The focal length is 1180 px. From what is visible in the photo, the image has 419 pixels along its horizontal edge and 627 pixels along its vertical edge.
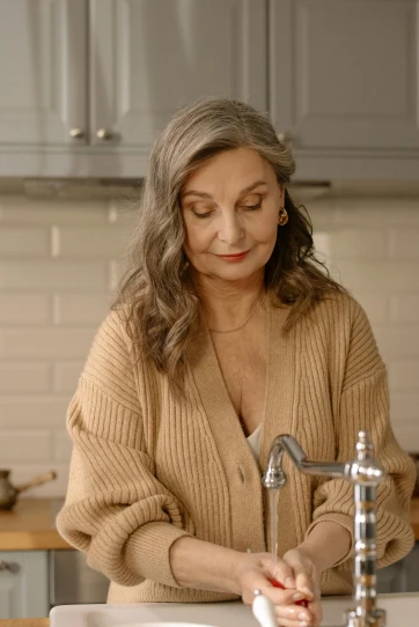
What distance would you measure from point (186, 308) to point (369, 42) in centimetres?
143

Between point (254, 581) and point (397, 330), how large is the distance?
79.4 inches

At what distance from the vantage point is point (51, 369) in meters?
3.40

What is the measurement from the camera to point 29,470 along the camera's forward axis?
340 centimetres

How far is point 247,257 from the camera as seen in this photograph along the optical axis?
6.21 ft

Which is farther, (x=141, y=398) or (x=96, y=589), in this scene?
(x=96, y=589)

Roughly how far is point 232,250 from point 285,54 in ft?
4.46

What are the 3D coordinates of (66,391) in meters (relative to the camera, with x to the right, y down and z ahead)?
(-0.41, 0.23, 3.41)

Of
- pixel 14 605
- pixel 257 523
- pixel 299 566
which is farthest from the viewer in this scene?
pixel 14 605

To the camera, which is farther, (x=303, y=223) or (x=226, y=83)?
(x=226, y=83)

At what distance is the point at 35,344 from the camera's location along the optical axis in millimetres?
3404

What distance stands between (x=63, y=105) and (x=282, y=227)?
3.75ft

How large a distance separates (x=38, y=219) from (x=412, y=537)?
180 centimetres

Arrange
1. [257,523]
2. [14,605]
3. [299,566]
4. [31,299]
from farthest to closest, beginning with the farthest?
[31,299] → [14,605] → [257,523] → [299,566]

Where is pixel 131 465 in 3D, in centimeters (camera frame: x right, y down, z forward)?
(-12, 24, 185)

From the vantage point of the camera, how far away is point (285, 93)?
10.1 feet

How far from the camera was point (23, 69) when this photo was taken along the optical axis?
9.97 feet

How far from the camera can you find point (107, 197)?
341cm

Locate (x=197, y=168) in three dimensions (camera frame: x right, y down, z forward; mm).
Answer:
(-19, -233, 1881)

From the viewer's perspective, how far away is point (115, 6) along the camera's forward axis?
3.05 m

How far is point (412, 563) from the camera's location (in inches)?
114

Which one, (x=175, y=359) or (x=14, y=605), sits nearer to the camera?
(x=175, y=359)

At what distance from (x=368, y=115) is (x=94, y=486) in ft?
5.35
